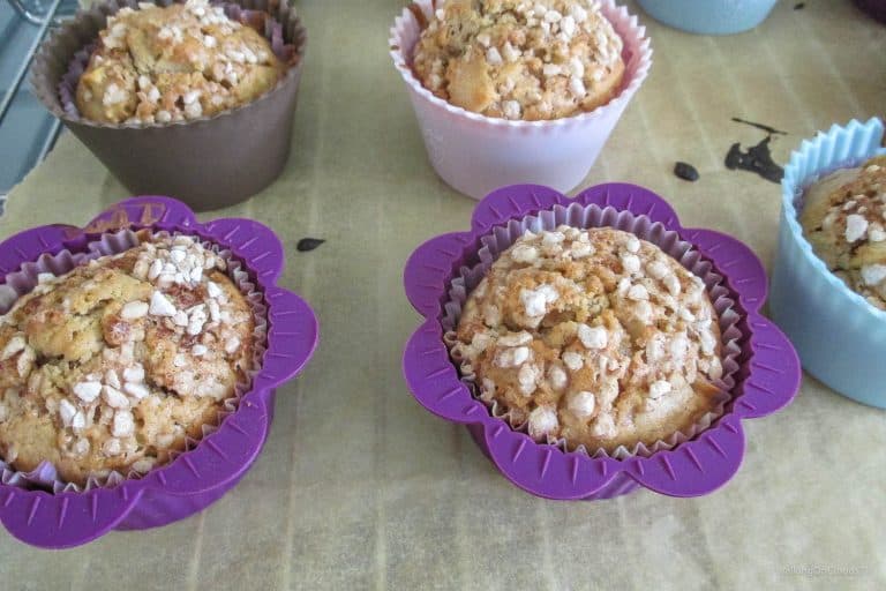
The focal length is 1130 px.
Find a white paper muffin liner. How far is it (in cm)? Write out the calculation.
Pixel: (639, 231)
Endpoints: (478, 254), (738, 356)
Span in pixels = sqrt((738 - 478)**2 + (356 - 254)**2) = 279 px
Actual span ~ 7.2 cm
Distance = focal length * actual span / span in pixels = 1130 * 7.2 / 279 = 29.2 cm
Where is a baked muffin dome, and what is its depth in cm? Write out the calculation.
Pixel: (592, 339)
Endpoints: (463, 309), (721, 369)
Span in pixels = sqrt((721 - 463)**2 + (369 - 309)**2) = 265 px
Actual span ~ 6.1 cm
Distance = focal length * actual span / span in pixels = 1130 * 6.1 / 265 = 26.0 cm
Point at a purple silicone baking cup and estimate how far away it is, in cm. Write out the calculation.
Pixel: (579, 468)
Endpoints: (410, 301), (783, 405)
Span in pixels = sqrt((783 - 410)**2 + (405 - 301)**2) = 387 px
Actual span ~ 8.9 cm
Distance = focal length * actual span / span in pixels = 1130 * 8.9 / 387 = 26.0 cm
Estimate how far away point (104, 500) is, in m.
0.241
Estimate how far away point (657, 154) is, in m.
0.362
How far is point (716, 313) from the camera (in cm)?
27.6
